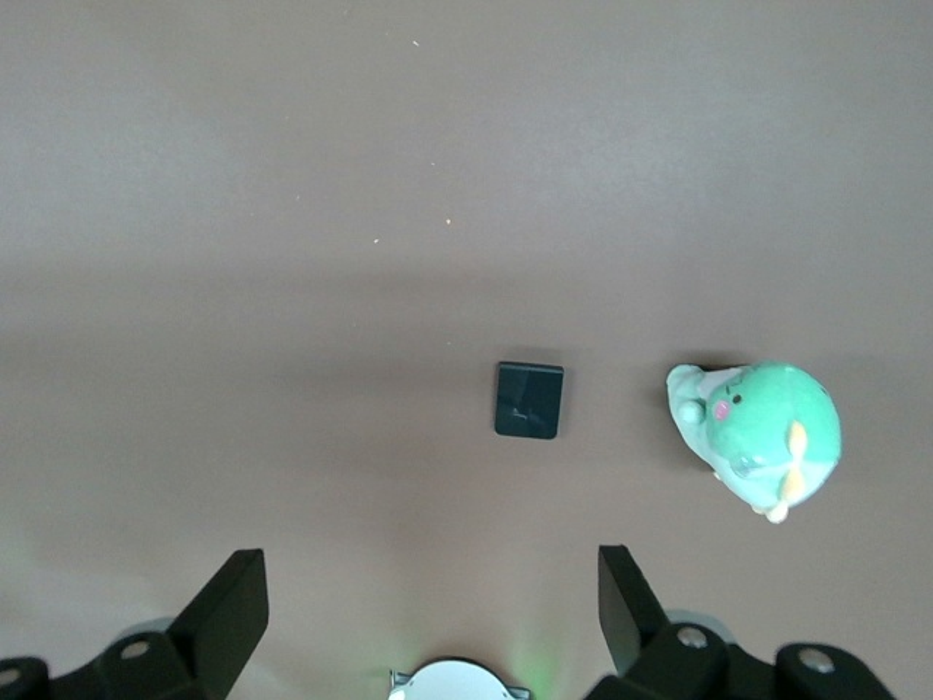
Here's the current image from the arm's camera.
Q1. Give me the range from the camera to the toy at [763, 422]. No need to be exact.
A1. 45 cm

Q2. width of the toy at [763, 422]? No need to be exact.
A2. 14 cm

